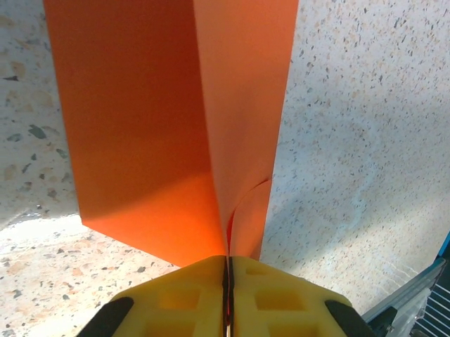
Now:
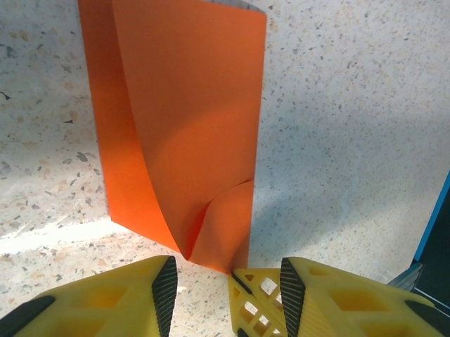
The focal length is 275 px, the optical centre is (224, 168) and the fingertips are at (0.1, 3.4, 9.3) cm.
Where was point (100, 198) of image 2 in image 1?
[69, 189]
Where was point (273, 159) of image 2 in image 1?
[297, 141]
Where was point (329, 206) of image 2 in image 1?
[358, 199]
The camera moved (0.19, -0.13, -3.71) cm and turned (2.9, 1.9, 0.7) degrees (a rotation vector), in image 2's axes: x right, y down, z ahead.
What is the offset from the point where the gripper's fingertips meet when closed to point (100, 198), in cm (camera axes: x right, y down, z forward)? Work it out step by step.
Match in image 1: (69, 189)
Lens distortion: small
Without the rotation = (69, 189) rotated by (-2.9, -1.9, -0.7) degrees = (56, 206)
Disparity in x = 56 - 100 = -44 px
Pixels from centre = 56 - 224 = -168 px
Depth = (focal length * move right - pixels from centre * move ahead) / disparity = (275 * 0.19 - (-168) * (-3.71)) / (-44) = (52.25 - 623.28) / (-44) = -571.03 / (-44) = 13.0 cm
Right of the camera = (x - centre x) * depth / focal length = (100 - 224) * 13.0 / 275 = -5.9 cm
Down from the camera = (y - centre y) * depth / focal length = (198 - 168) * 13.0 / 275 = 1.4 cm
From the fingertips = (right, down, depth) - fingertips = (-5.9, 1.4, 13.0) - (0.1, 3.4, 9.3) = (-6.0, -2.0, 3.7) cm
Between the fingers? no
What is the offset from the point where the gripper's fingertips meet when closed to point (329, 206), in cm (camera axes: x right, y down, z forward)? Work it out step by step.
Match in image 1: (358, 199)
Lens distortion: small
Without the rotation = (358, 199) rotated by (-2.9, -1.9, -0.7) degrees = (348, 211)
Disparity in x = 348 - 329 = 19 px
Pixels from centre = 348 - 224 = 124 px
Depth = (focal length * move right - pixels from centre * move ahead) / disparity = (275 * 0.19 - 124 * (-3.71)) / 19 = (52.25 - (-460.04)) / 19 = 512.29 / 19 = 27.0 cm
Right of the camera = (x - centre x) * depth / focal length = (329 - 224) * 27.0 / 275 = 10.3 cm
Down from the camera = (y - centre y) * depth / focal length = (206 - 168) * 27.0 / 275 = 3.7 cm
From the fingertips = (right, down, depth) - fingertips = (10.3, 3.7, 27.0) - (0.1, 3.4, 9.3) = (10.2, 0.3, 17.7) cm
Between the fingers? no
